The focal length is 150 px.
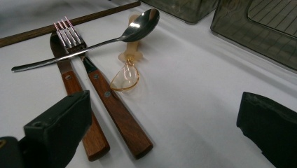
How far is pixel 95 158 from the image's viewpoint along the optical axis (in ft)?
0.362

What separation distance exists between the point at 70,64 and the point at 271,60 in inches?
8.63

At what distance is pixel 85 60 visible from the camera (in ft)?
0.572

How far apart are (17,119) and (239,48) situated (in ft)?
0.785

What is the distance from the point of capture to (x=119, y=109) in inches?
5.13

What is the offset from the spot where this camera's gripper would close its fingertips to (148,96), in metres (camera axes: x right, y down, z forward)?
(-0.009, 0.005, 0.032)

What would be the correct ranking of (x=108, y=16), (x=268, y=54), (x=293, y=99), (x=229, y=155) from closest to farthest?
(x=229, y=155), (x=293, y=99), (x=268, y=54), (x=108, y=16)

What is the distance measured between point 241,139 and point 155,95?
0.253ft

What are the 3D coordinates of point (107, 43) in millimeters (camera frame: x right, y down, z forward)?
(-49, -49, 182)

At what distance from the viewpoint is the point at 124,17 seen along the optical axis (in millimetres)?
229

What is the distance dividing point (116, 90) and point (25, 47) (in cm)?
16.3

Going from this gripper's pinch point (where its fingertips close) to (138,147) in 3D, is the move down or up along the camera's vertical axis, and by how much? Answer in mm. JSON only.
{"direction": "down", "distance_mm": 40}

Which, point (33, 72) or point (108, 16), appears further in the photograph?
point (108, 16)

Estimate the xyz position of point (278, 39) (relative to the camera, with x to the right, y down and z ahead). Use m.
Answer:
(0.126, -0.043, 0.147)

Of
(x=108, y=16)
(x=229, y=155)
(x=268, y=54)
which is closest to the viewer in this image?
(x=229, y=155)

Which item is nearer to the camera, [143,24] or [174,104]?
[174,104]

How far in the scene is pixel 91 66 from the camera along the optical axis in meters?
0.166

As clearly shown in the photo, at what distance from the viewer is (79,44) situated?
19.5cm

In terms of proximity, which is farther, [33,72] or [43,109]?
[33,72]

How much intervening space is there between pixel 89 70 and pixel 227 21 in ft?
0.535

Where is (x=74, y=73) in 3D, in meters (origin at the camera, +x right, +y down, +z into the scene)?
(-0.080, -0.012, 0.164)

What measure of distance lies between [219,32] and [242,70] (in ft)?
0.193

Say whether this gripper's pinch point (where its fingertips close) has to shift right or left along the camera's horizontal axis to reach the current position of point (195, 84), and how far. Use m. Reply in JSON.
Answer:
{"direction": "right", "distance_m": 0.038}

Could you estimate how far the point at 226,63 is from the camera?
0.162 m

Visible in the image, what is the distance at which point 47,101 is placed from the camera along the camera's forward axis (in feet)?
0.490

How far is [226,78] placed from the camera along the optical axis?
15.0 cm

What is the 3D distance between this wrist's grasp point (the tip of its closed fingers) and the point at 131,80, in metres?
0.048
